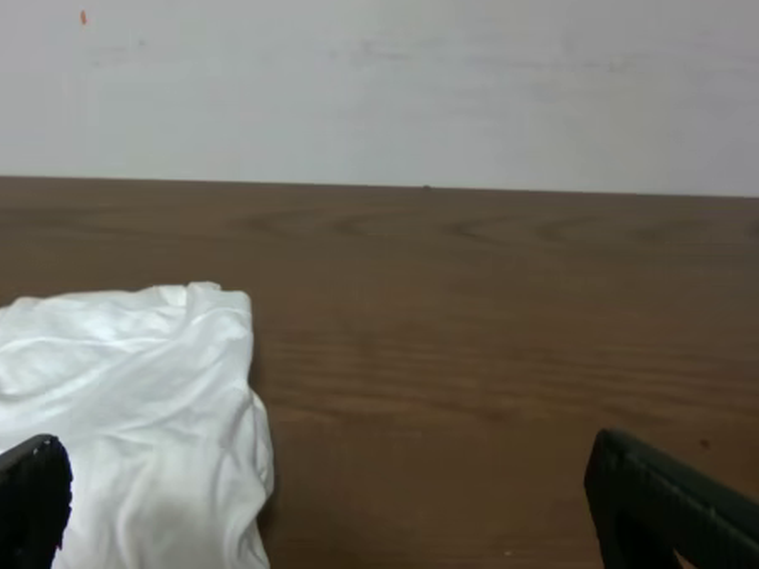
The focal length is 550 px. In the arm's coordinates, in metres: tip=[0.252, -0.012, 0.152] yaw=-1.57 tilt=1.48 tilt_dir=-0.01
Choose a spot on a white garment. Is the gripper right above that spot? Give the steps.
White garment: at (99, 368)
Going straight down, the gripper lands: below the image
Offset right in the image ~ -0.105 m
Offset up in the image ~ 0.149 m
Image right, in the arm's axes = (cos(yaw), sin(yaw)) = (cos(-1.57), sin(-1.57)) = (0.001, -1.000)
Image up, in the arm's axes = (-sin(yaw), cos(yaw)) = (1.000, 0.001)
Move = offset right * image right + offset up * image up = -0.105 * (0.001, -1.000) + 0.149 * (1.000, 0.001) = (0.149, 0.105) m
Goal = tip + move = (0.252, -0.012) + (0.149, 0.105) = (0.401, 0.093) m
Distance to move = sqrt(0.149**2 + 0.105**2) = 0.182 m
Lined up (within 0.02 m)? 0.182 >= 0.02, so no
